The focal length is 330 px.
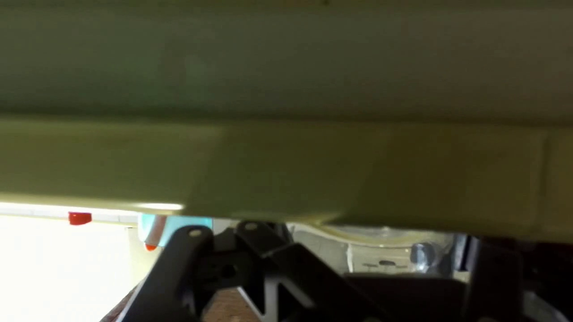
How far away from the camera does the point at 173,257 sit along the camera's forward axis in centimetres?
10.0

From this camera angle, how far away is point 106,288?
81.5 centimetres

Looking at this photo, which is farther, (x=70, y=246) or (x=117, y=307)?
(x=70, y=246)

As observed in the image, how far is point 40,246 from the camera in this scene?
0.850 meters

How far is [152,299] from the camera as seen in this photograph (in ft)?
0.276

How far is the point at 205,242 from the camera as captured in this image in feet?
0.357

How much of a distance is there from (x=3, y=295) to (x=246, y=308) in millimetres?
782

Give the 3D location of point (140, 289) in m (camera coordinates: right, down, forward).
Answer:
(-0.040, 0.034, 0.088)

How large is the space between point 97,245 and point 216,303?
0.380 metres

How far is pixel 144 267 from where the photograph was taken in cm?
75.9

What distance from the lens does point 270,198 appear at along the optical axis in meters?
0.083

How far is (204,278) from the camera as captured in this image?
108mm

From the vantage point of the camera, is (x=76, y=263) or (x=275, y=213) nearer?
(x=275, y=213)

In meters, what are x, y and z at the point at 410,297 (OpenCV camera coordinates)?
(0.032, 0.036, 0.088)

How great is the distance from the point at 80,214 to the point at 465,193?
567 mm

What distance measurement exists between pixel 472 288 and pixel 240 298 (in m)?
0.609

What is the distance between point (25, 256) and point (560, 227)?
112.4 cm

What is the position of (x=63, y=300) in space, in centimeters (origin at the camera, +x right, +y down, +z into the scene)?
(-59.1, 36.5, 86.4)

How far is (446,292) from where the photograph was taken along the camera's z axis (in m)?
0.090

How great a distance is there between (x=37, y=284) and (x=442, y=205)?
1111 millimetres

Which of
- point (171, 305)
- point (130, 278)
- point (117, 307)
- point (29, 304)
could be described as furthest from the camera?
point (29, 304)

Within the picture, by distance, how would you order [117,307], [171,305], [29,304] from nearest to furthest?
[171,305] → [117,307] → [29,304]
